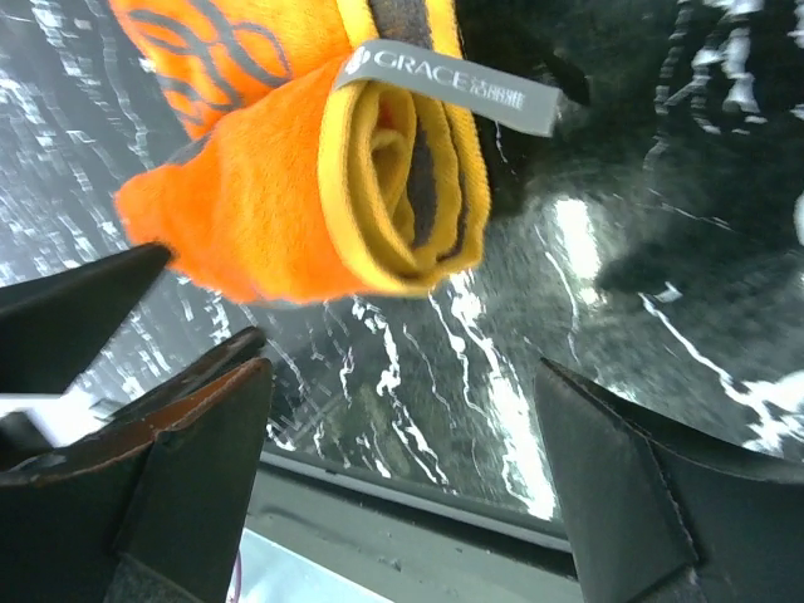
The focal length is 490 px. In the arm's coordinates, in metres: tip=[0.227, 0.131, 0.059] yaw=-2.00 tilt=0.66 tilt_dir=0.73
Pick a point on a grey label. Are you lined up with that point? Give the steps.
Grey label: pixel (520, 103)
Spot straight below the gripper: (484, 289)
Offset right in the image: about 0.019 m
Offset up in the image: about 0.076 m
Image right, in the arm's axes = (cos(yaw), sin(yaw)) = (cos(-2.00), sin(-2.00)) = (-0.416, -0.909)
Image up, in the arm's axes = (-sin(yaw), cos(yaw)) = (0.909, -0.416)
Move = offset right * image right + offset up * image up = 0.019 * (-0.416, -0.909) + 0.076 * (0.909, -0.416) = (0.061, -0.049) m
Goal = tip + move = (0.227, 0.131) + (0.061, -0.049) = (0.288, 0.082) m
Length of the move = sqrt(0.061^2 + (-0.049)^2) = 0.078 m
Lined up (within 0.02 m)? 0.078 >= 0.02, so no
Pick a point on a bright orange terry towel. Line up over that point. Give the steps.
Bright orange terry towel: pixel (308, 194)
Spot straight below the gripper: (484, 289)
Offset right in the image: about -0.034 m
Offset up in the image: about 0.048 m
Image right, in the arm's axes = (cos(yaw), sin(yaw)) = (cos(-2.00), sin(-2.00)) = (-0.416, -0.909)
Image up, in the arm's axes = (-sin(yaw), cos(yaw)) = (0.909, -0.416)
Move = offset right * image right + offset up * image up = -0.034 * (-0.416, -0.909) + 0.048 * (0.909, -0.416) = (0.058, 0.011) m
Goal = tip + move = (0.227, 0.131) + (0.058, 0.011) = (0.285, 0.142) m
Length of the move = sqrt(0.058^2 + 0.011^2) = 0.059 m
Already lined up (within 0.02 m)? 0.059 >= 0.02, so no
